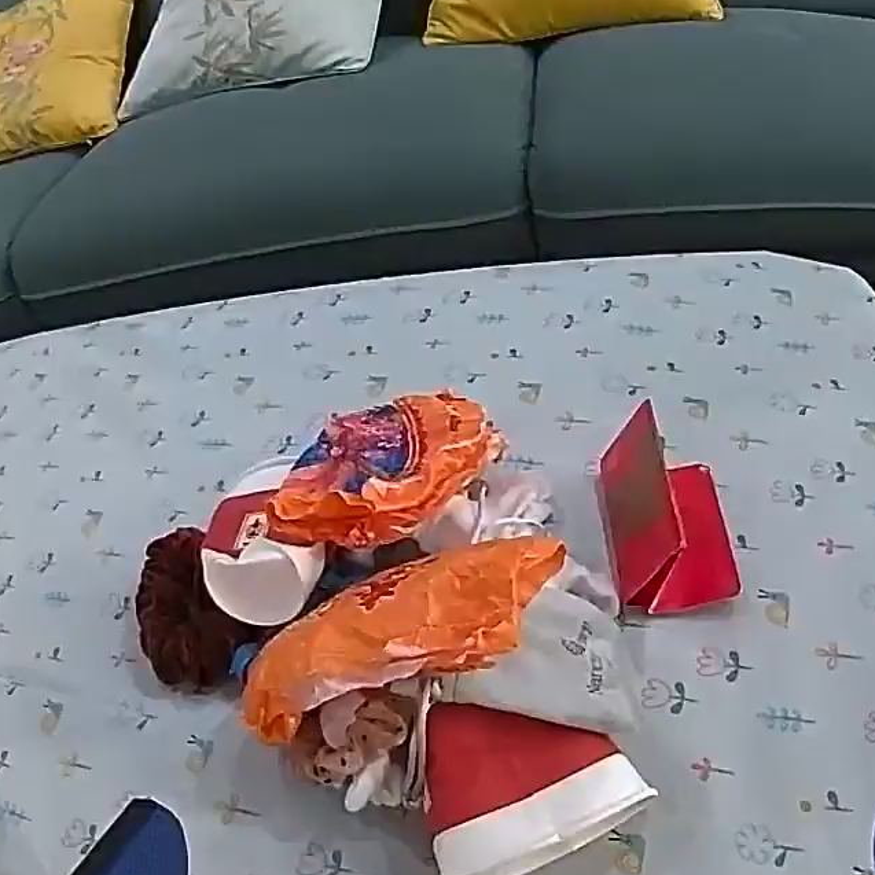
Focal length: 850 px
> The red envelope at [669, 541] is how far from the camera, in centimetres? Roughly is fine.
35 centimetres
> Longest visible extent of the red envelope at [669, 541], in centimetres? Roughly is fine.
10 centimetres
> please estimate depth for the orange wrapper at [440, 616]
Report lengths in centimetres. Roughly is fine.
30 centimetres
